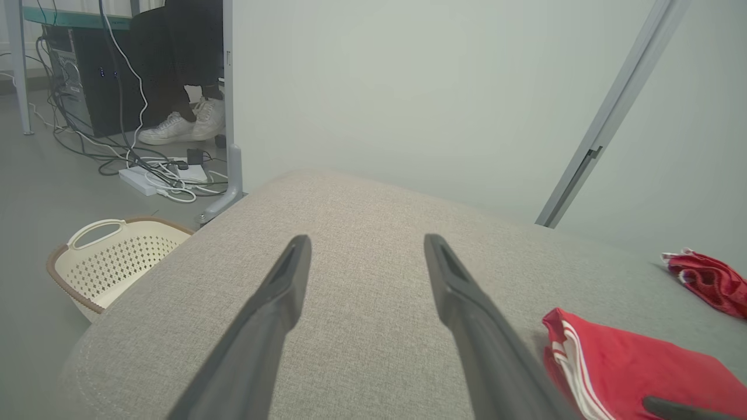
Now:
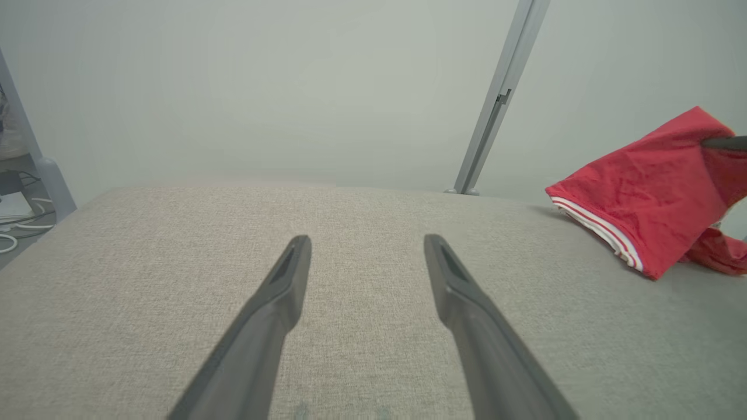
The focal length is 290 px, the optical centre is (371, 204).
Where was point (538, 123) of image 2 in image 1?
[629, 181]
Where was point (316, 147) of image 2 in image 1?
[419, 170]
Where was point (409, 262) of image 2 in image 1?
[481, 248]
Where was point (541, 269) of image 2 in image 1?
[584, 279]
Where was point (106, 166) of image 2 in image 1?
[271, 159]
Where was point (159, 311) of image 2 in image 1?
[336, 233]
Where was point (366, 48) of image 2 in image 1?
[475, 99]
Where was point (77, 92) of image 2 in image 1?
[269, 107]
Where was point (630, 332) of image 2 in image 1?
[645, 332]
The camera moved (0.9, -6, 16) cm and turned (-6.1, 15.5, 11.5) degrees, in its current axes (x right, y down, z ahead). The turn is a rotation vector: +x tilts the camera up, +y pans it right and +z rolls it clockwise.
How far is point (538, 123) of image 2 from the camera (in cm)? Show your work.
In image 1: (629, 181)
Lens distortion: too large to triangulate
Estimated depth ≈ 71.8 cm
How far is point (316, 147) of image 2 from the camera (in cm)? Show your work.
In image 1: (419, 170)
Lens distortion: small
With the camera's turn undone = (419, 170) rotated by (6.1, -15.5, -11.5) degrees = (330, 137)
Disparity in x = 330 − 316 = 14 px
Pixels from centre = 330 − 371 = -41 px
Depth = (focal length × move right − pixels from centre × move ahead) / disparity = (290 × 0.9 − (-41) × 16) / 14 = (261 − (-656)) / 14 = 917 / 14 = 65.5 cm
